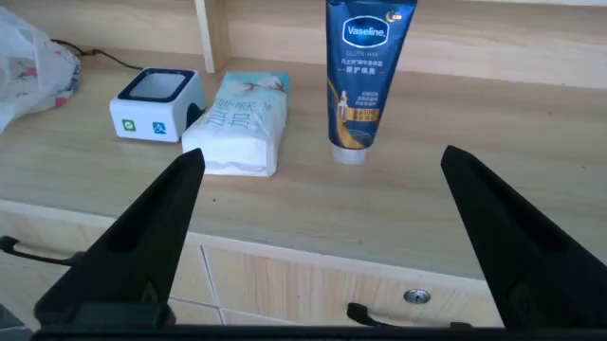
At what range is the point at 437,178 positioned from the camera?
0.352m

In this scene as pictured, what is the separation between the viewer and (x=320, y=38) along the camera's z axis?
0.606 metres

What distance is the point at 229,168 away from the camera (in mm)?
353

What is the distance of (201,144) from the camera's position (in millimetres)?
342

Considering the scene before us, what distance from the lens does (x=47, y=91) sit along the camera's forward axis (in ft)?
1.630

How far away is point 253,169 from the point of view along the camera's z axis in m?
0.350

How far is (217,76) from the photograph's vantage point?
583 millimetres

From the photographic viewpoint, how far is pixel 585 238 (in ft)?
0.988
